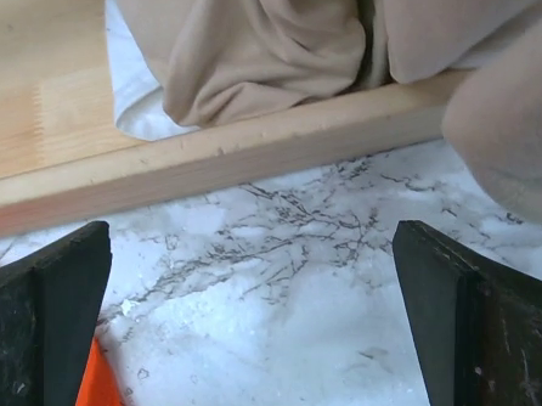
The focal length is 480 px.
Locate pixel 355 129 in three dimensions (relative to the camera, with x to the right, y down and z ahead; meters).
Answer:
(0.041, -0.036, 0.229)

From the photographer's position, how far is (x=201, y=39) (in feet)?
0.743

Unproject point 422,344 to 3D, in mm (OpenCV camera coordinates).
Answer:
(40, 37, 129)

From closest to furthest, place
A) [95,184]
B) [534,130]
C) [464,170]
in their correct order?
1. [534,130]
2. [95,184]
3. [464,170]

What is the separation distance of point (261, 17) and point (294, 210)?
0.348ft

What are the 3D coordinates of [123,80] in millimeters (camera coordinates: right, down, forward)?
(-92, -76, 292)

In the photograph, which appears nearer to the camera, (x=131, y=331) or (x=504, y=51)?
(x=504, y=51)

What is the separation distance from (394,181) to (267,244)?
7.9 cm

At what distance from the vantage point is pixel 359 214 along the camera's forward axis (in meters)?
0.265

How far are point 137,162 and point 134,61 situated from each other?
0.093m

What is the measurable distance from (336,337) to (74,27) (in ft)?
0.841

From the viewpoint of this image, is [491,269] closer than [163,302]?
Yes

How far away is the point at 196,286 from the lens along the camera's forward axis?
0.270 m

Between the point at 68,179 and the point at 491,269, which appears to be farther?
the point at 68,179

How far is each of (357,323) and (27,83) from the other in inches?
10.04

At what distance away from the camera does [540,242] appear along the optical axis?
24.8cm

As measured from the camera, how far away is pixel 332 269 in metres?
0.261

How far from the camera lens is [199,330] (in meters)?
0.264

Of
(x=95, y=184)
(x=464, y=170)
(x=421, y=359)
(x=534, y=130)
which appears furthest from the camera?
(x=464, y=170)

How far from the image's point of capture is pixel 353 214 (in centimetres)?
26.5

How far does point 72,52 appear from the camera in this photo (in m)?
0.308

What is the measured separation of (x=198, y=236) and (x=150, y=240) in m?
0.029

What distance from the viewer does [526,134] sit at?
0.090m
